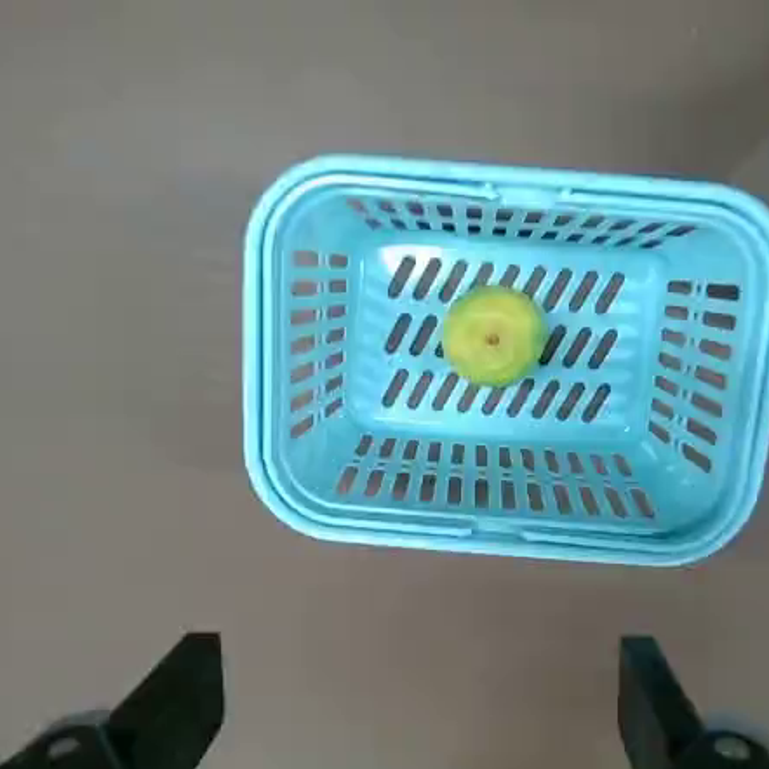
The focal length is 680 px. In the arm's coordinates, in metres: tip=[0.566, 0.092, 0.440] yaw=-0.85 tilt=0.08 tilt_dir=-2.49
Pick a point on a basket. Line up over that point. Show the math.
Basket: pixel (508, 538)
Where the gripper would land: (462, 383)
Gap right in the image ≈ 0.033 m
Gap up in the image ≈ -0.076 m
Image right, in the arm's axes = (cos(yaw), sin(yaw)) = (cos(-0.85), sin(-0.85)) = (0.660, -0.751)
Image up, in the arm's axes = (-sin(yaw), cos(yaw)) = (0.751, 0.660)
Move = gap right × image right + gap up × image up = 0.033 × (0.660, -0.751) + (-0.076) × (0.751, 0.660) = (-0.035, -0.075) m
New position = tip + move = (0.566, 0.092) + (-0.035, -0.075) = (0.531, 0.017) m
Distance to move = √((-0.035)² + (-0.075)²) = 0.083 m
Already lined up (within 0.02 m)? 0.083 ≥ 0.02, so no
